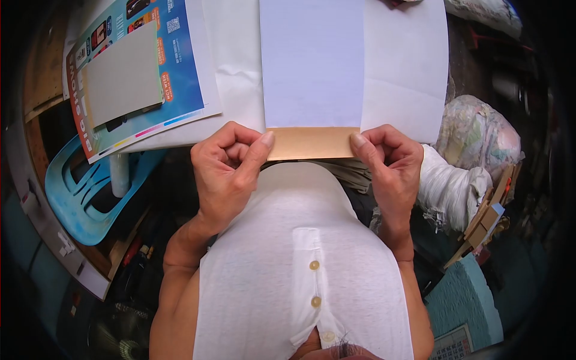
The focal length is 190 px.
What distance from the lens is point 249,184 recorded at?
176 millimetres

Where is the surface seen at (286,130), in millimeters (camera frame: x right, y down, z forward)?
(5, -47, 194)

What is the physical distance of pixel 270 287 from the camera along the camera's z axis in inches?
6.51

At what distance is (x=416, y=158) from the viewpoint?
161mm

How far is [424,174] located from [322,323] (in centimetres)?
129.5

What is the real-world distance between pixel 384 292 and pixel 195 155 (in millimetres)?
259

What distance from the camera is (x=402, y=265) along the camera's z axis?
10.64 inches

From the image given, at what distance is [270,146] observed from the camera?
0.188 m

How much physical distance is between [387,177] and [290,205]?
0.527 ft

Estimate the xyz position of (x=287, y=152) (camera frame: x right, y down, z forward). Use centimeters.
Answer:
(0.7, -2.4, 19.9)

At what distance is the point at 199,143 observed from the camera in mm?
171

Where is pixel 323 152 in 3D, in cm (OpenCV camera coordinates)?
(4.6, -2.4, 20.0)

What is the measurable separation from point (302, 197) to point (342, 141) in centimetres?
13.8

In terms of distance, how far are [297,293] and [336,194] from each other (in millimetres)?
241

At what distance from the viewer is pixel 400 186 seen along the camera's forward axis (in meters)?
0.167

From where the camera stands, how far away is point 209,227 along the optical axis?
20.1 centimetres

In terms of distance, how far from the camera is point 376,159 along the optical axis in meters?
0.177

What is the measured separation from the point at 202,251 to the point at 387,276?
0.884 ft
